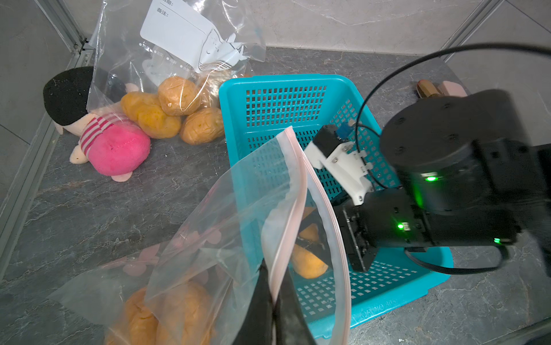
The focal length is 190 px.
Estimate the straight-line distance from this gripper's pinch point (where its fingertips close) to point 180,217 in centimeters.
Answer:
27.2

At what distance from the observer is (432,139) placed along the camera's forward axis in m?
0.123

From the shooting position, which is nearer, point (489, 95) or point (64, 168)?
point (489, 95)

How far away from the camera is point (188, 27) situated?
276 mm

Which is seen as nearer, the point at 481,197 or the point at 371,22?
the point at 481,197

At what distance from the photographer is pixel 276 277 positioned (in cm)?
7.5

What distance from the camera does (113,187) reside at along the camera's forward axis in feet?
1.060

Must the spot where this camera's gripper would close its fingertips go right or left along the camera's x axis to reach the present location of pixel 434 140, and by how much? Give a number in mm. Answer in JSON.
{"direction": "right", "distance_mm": 100}

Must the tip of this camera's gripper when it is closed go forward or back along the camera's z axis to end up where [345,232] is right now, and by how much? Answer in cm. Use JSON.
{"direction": "forward", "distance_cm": 10.1}

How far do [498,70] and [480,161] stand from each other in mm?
839

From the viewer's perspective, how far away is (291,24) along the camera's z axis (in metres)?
0.560

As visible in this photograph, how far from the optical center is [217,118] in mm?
342

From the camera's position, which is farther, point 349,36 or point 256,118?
point 349,36

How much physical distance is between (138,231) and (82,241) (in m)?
0.073

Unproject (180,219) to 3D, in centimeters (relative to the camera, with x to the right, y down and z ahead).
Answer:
(-15.5, 8.3, 31.5)

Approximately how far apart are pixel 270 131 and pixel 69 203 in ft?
1.168

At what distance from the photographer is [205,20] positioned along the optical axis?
0.288m

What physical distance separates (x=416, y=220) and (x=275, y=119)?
30.0 cm

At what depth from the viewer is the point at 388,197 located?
0.189 m

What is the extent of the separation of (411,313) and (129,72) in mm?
549

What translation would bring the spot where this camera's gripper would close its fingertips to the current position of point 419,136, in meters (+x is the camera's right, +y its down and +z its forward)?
(0.096, -0.068, 0.033)

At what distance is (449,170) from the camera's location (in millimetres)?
121

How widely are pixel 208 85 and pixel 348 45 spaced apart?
548 millimetres

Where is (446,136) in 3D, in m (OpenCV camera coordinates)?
(0.105, -0.016, 0.119)

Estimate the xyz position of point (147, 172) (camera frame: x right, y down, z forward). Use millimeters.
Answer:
(-227, 14, 342)

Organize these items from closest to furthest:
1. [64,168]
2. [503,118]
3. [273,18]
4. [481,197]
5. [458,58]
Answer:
[503,118] → [481,197] → [64,168] → [273,18] → [458,58]

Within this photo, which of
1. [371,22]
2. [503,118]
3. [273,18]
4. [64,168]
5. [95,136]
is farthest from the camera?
[371,22]
